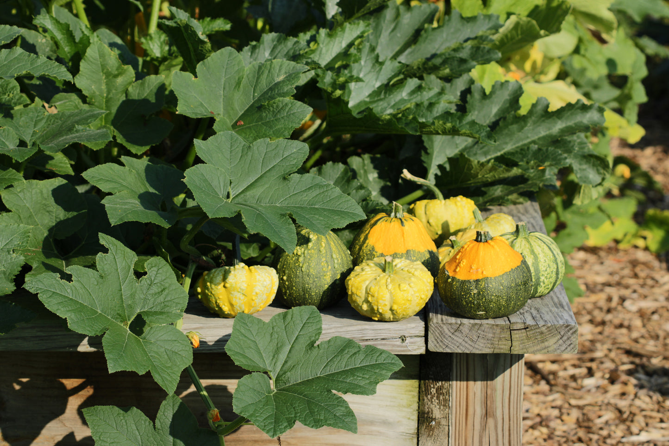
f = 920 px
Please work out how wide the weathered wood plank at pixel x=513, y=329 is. Roughly 13.7 centimetres.
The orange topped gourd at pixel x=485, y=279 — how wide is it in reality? Roughly 8.9 centimetres.
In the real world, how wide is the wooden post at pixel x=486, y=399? Roughly 9.2 centimetres.
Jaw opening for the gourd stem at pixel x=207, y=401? Roughly 0.8 centimetres.
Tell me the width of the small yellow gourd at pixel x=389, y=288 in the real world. Roughly 8.3 centimetres.
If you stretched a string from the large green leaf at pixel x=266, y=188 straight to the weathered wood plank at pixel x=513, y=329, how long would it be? Roughly 26.3 centimetres.
